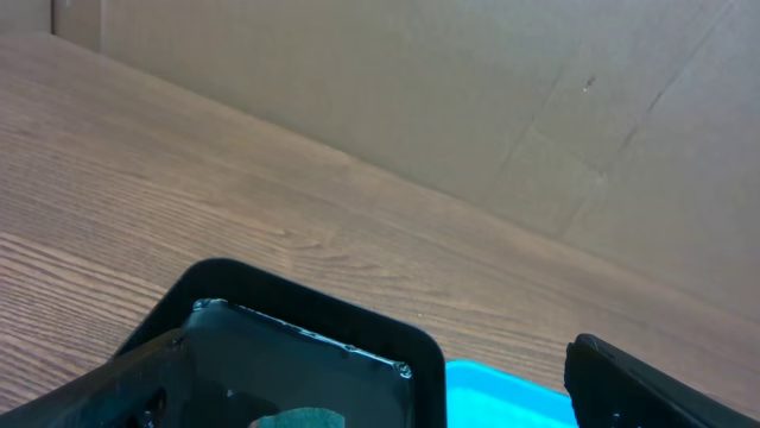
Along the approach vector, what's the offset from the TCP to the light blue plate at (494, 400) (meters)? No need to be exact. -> Roughly 0.14 m.
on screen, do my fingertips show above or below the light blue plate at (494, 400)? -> In the picture, the fingertips are above the light blue plate at (494, 400).
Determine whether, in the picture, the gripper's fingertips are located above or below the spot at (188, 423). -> In the picture, the gripper's fingertips are above the spot at (188, 423).
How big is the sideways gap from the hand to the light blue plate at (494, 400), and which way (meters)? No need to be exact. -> Just about 0.09 m to the right.
